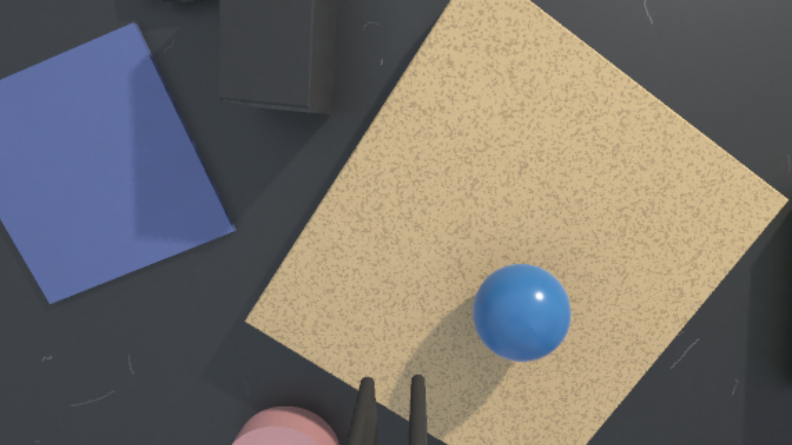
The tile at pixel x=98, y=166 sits 23 centimeters from the camera.
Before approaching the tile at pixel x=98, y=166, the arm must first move 14 centimeters to the left and 5 centimeters up.
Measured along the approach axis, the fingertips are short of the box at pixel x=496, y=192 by 10 centimeters.
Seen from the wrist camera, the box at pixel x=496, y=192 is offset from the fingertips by 4 centimeters to the right.
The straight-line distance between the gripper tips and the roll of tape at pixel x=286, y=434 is 14 centimeters.
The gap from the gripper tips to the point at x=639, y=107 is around 16 centimeters.
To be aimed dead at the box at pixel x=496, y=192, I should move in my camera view up.
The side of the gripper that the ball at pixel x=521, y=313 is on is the right.
